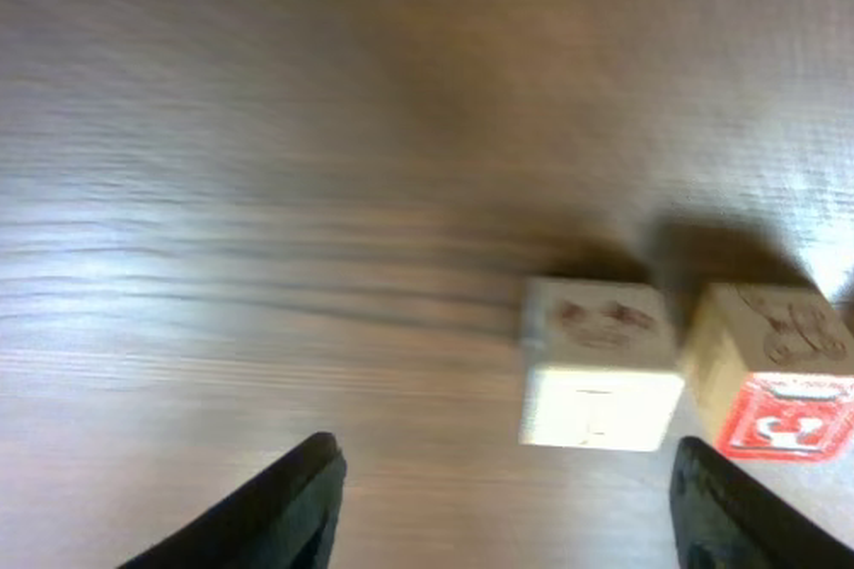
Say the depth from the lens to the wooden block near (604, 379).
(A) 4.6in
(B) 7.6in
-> A
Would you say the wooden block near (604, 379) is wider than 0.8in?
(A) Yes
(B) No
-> A
